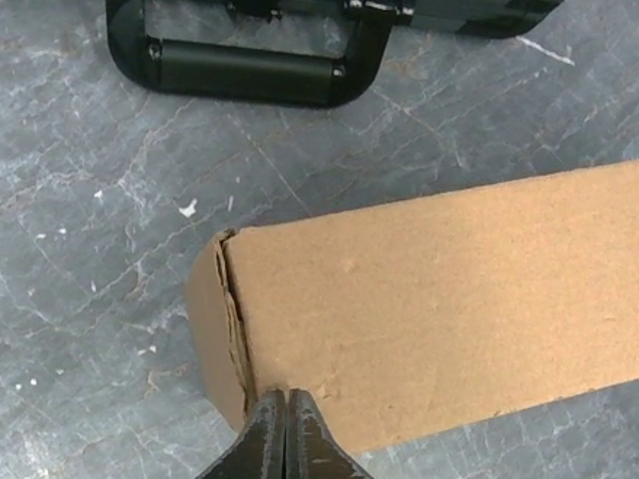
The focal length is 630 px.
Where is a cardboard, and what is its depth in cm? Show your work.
Location: (449, 309)
Endpoints: (537, 177), (576, 393)
Size in the image = √((576 - 537)² + (393 - 177)²) = 219 px
True size ≈ 5.8 cm
Distance = focal length × true size / size in the image = 630 × 5.8 / 219 = 16.7 cm
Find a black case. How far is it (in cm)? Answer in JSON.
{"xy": [328, 84], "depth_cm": 32.8}
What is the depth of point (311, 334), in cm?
15.2
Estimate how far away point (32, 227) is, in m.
0.315
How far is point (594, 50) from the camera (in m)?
0.388
